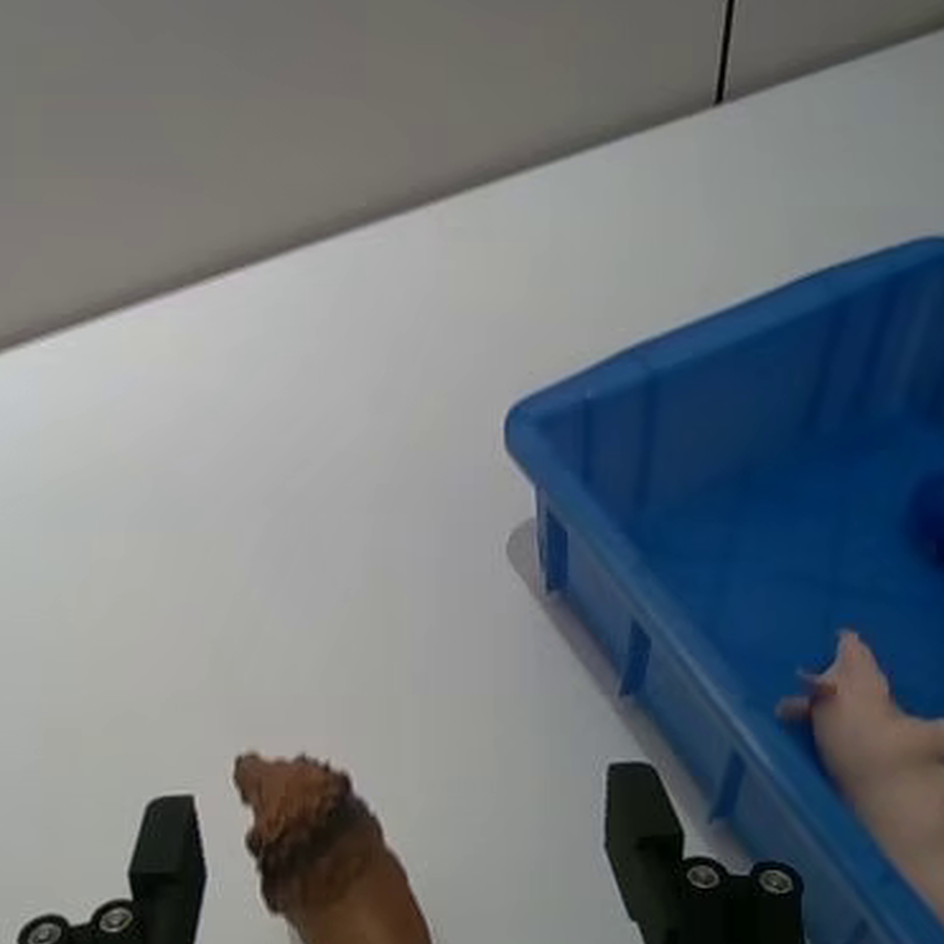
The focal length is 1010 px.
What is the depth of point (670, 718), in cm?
29.2
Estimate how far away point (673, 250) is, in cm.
45.6
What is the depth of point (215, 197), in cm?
48.0
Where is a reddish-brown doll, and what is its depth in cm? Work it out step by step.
Pixel: (329, 881)
Endpoints: (280, 917), (400, 863)
Apparent size = √((400 - 280)² + (917 - 863)²) = 132 px
Actual size ≈ 3.1 cm
Distance from the camera = focal length × actual size / apparent size = 1010 × 3.1 / 132 = 23.7 cm
